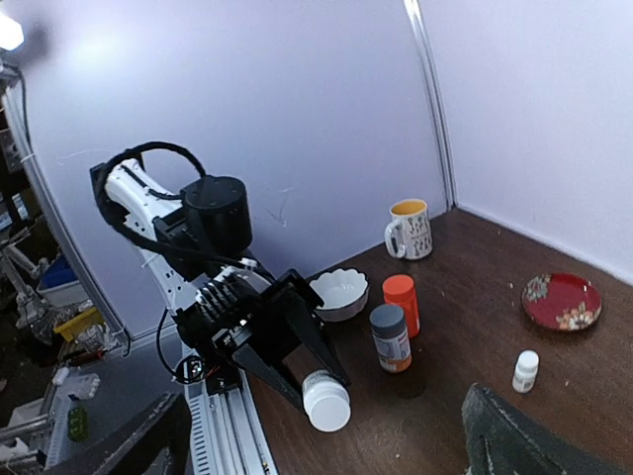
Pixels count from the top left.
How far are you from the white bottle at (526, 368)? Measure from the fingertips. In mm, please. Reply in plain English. The gap from the gripper tips to the white bottle at (526, 368) is around 406 millimetres.
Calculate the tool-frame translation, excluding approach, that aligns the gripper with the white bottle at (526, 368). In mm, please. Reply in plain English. The sideways and vertical offset from the gripper's axis to the white bottle at (526, 368) is 272 millimetres to the right and 223 millimetres down.
